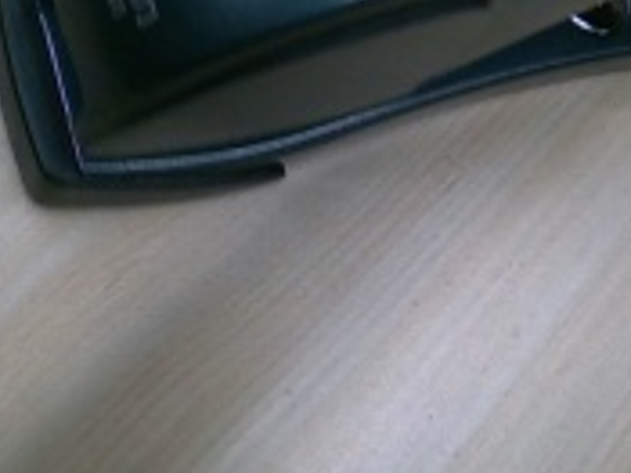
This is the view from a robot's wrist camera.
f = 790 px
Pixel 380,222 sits 172 millimetres from the camera.
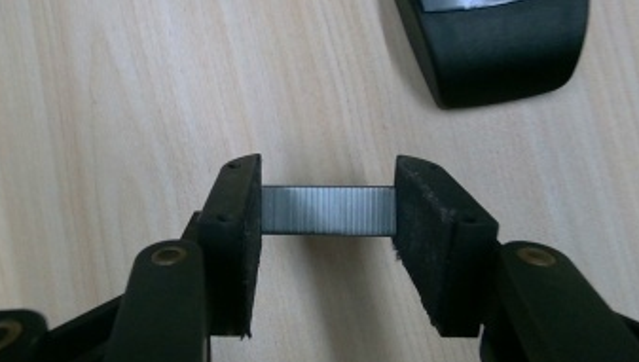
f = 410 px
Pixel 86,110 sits 131 millimetres from the camera.
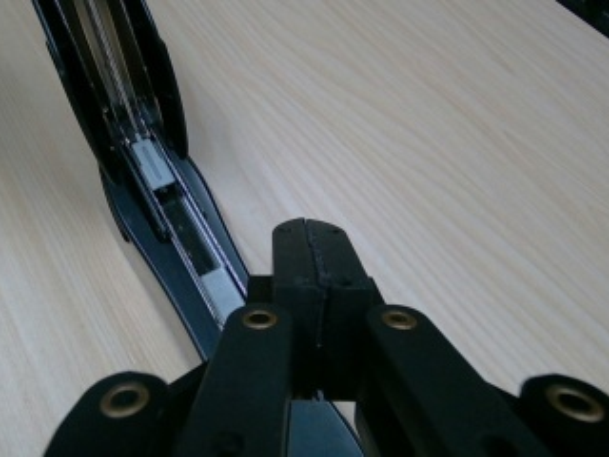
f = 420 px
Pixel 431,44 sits 338 millimetres from the camera.
